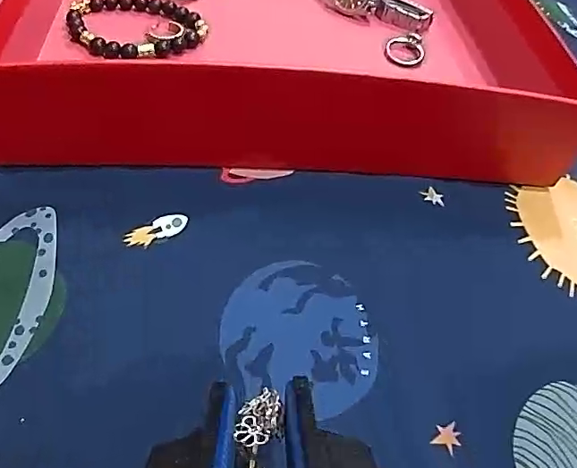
How far into the scene is the red tray at (258, 120), counting from the camera (millimetres)? 186
In this photo, does the navy planet cloth at (78, 299) lie less than 70 millimetres from the point the shot was taken from? Return a boolean. false
Quick one: depth of the spot at pixel (453, 111) (millimetres)? 189
